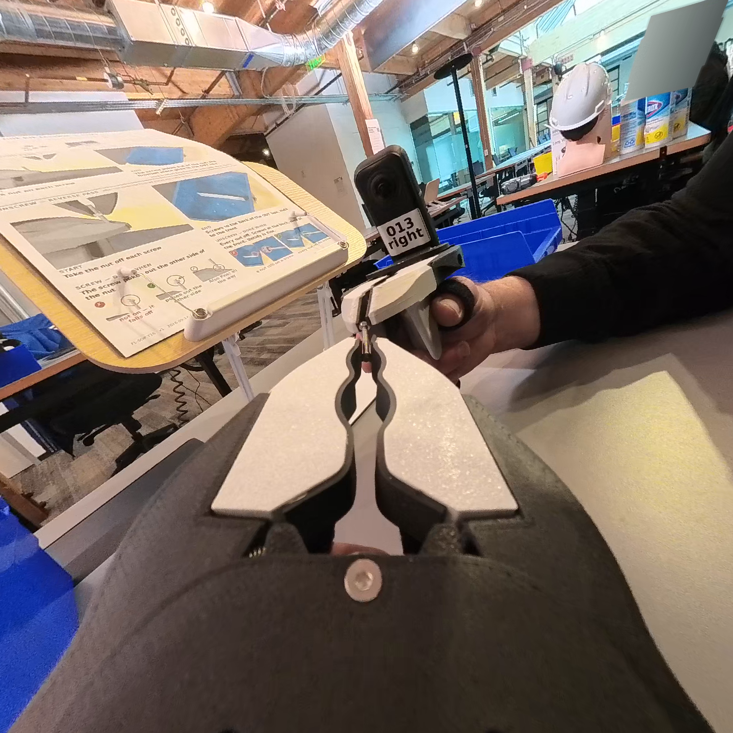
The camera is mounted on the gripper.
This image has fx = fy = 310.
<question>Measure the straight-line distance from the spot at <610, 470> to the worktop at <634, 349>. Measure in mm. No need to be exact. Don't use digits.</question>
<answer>one hundred sixty-three millimetres</answer>
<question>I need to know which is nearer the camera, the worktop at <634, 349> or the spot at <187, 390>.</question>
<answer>the worktop at <634, 349></answer>
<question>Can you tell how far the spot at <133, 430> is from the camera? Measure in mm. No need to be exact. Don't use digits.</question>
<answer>one thousand eight hundred fifty-eight millimetres</answer>
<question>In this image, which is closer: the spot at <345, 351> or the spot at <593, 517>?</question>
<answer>the spot at <345, 351></answer>
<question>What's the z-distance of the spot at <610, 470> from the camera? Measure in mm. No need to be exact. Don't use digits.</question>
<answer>two hundred ten millimetres</answer>
